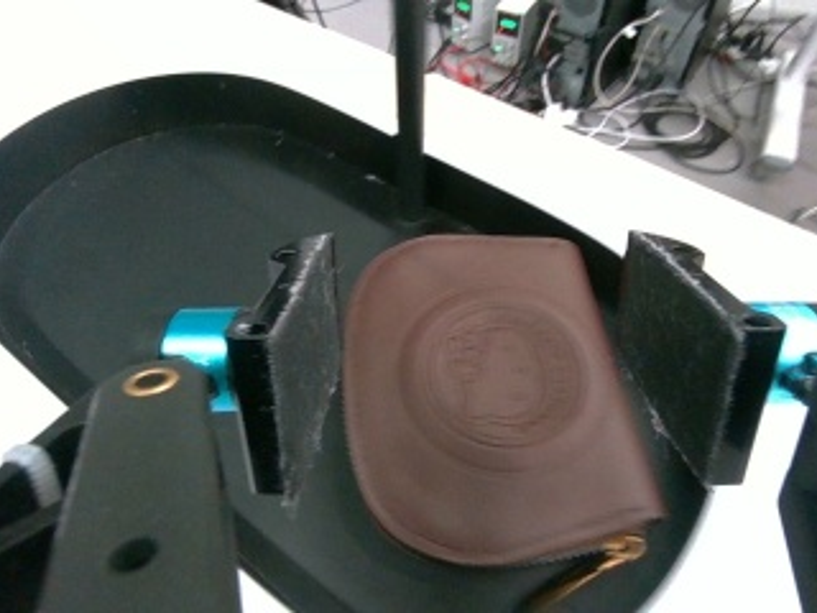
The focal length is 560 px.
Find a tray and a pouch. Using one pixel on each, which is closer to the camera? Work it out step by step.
Tray: at (88, 243), depth ≈ 23.2 cm
Pouch: at (496, 394), depth ≈ 16.2 cm
Compare the depths: 16.2 < 23.2
Closer: pouch
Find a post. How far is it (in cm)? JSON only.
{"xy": [407, 105], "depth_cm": 19.8}
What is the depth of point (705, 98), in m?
1.469
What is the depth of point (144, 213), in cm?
24.3
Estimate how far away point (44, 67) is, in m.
0.312
